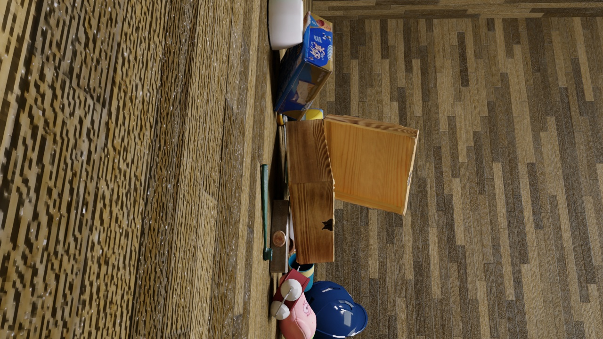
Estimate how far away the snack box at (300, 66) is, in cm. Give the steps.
Opposite edges: (330, 22), (279, 114)
Actual span across the view ≈ 23.9 cm
Span in the image = √((330 - 279)² + (114 - 22)²) = 105 px
Focal length ≈ 430 px
Distance from the camera = focal length × actual span / span in the image = 430 × 23.9 / 105 = 97.9 cm
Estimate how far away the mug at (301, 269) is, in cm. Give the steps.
Opposite edges: (292, 253), (312, 287)
Actual span across the view ≈ 12.5 cm
Span in the image = √((312 - 292)² + (287 - 253)²) = 39 px
Distance from the camera = focal length × actual span / span in the image = 430 × 12.5 / 39 = 137.8 cm
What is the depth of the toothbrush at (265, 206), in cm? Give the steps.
Opposite edges: (264, 163), (267, 260)
Actual span across the view ≈ 17.9 cm
Span in the image = √((267 - 264)² + (260 - 163)²) = 97 px
Distance from the camera = focal length × actual span / span in the image = 430 × 17.9 / 97 = 79.4 cm
